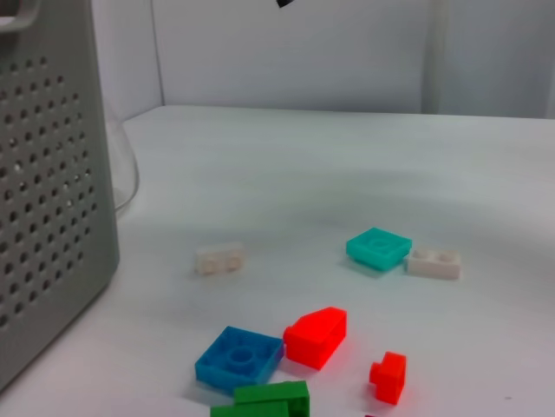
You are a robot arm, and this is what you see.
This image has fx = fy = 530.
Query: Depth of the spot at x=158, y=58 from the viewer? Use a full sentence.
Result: The estimated depth of the spot at x=158, y=58 from the camera is 0.812 meters.
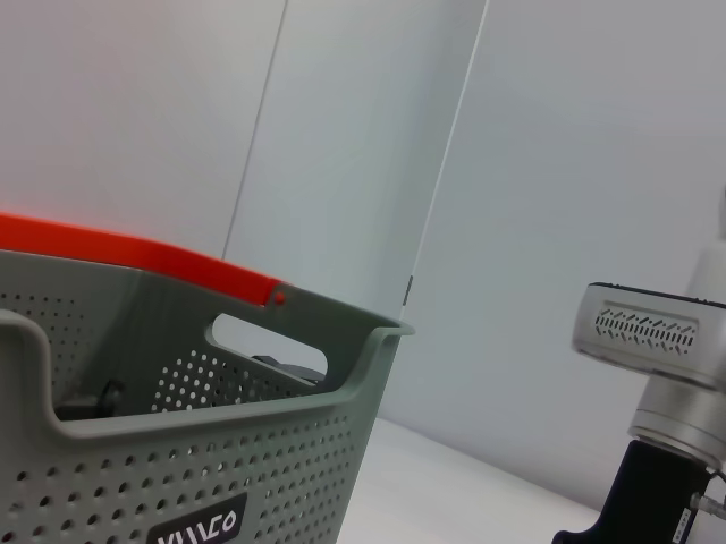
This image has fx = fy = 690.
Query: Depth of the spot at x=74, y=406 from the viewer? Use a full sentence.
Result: The estimated depth of the spot at x=74, y=406 from the camera is 0.504 meters.
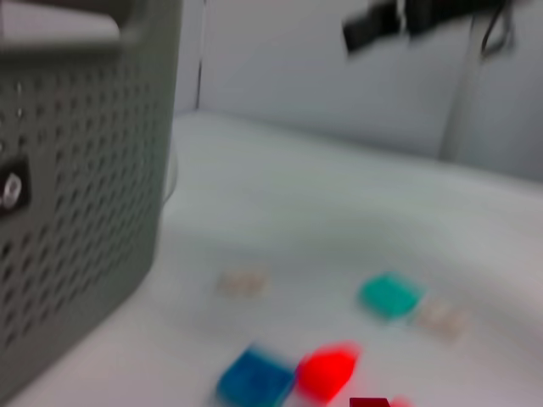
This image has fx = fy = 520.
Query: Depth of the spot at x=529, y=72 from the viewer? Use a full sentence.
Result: The estimated depth of the spot at x=529, y=72 from the camera is 0.720 meters.
